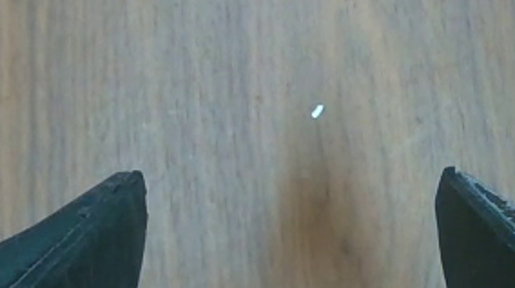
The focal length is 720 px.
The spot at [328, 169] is zero inches above the table.
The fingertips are five inches off the table.
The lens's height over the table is eleven inches.
